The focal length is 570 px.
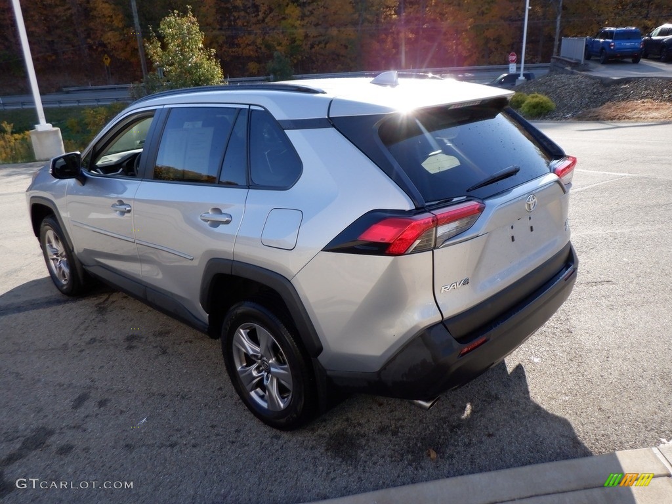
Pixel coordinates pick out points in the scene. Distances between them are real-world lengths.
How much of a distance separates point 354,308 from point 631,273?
3.50 metres

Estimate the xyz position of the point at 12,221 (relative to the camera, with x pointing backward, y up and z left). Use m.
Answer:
(-8.48, 0.45, 4.81)

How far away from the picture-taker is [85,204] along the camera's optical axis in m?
4.51

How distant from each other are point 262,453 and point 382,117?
1.88 m

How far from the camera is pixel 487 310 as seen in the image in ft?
8.95

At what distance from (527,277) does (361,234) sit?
1.01 meters

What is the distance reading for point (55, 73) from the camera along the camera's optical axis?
62438 millimetres

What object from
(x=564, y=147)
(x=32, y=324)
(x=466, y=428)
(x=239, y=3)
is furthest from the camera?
(x=239, y=3)

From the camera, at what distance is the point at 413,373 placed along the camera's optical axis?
2.58 metres

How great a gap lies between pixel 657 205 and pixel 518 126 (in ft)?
15.1

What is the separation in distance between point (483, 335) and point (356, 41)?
194 ft

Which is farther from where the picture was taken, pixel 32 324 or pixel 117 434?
pixel 32 324

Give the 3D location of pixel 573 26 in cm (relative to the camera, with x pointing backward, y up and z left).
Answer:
(-5284, 2092, -2207)

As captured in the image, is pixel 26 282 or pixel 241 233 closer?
pixel 241 233

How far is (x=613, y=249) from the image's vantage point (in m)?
5.64

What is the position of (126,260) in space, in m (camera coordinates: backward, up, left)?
(-4.18, -0.06, 1.54)

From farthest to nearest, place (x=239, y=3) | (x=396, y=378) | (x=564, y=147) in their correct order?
(x=239, y=3) > (x=564, y=147) > (x=396, y=378)

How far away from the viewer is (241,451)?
3.11m

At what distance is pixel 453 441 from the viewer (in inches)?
121

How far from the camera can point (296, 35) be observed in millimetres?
56938

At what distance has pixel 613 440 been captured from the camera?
2.98m

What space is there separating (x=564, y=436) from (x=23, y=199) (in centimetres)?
980

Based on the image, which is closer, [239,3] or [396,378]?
[396,378]
